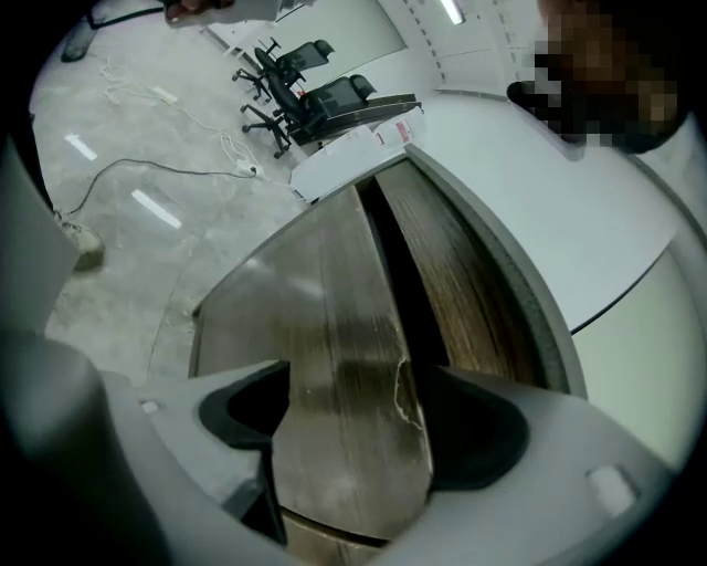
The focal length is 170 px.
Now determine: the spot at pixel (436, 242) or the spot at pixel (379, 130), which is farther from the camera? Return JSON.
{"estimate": "spot at pixel (379, 130)"}
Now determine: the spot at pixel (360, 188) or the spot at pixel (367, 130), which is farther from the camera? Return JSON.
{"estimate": "spot at pixel (367, 130)"}
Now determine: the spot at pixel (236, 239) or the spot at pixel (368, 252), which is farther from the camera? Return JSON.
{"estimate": "spot at pixel (236, 239)"}
